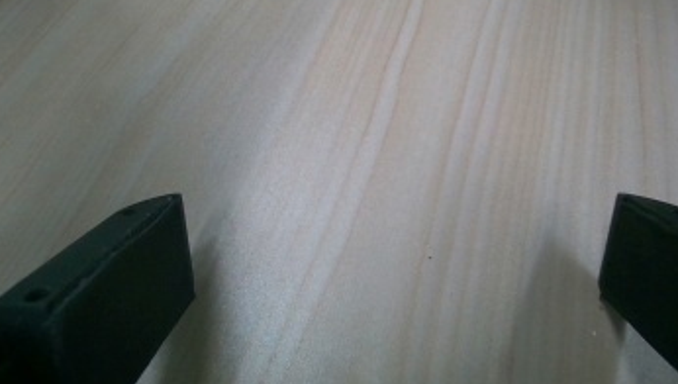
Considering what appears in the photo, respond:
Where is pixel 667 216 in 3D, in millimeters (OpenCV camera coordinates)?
(55, 4, 69)

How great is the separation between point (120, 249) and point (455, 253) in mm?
72

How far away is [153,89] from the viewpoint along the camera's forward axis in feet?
0.408

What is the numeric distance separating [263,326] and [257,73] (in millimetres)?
72

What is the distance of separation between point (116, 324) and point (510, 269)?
8.2 centimetres

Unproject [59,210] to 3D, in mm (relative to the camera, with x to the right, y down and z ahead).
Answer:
(-70, 5, 109)

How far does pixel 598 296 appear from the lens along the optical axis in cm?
9.7

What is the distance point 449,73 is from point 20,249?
0.401 feet

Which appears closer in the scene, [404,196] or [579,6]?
[404,196]

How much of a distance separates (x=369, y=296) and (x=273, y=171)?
0.134 ft

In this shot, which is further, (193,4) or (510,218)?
(193,4)

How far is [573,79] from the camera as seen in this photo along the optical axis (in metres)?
0.124

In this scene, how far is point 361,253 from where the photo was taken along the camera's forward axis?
103 millimetres

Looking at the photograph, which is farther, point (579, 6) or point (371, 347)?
point (579, 6)

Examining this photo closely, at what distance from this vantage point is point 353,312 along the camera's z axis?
97 mm

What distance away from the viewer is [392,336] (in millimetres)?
95

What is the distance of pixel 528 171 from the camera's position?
0.366ft

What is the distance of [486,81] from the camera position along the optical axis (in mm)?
125

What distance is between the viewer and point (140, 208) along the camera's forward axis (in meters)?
0.076

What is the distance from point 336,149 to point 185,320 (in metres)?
0.056

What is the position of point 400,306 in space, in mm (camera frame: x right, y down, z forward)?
(14, 26, 97)
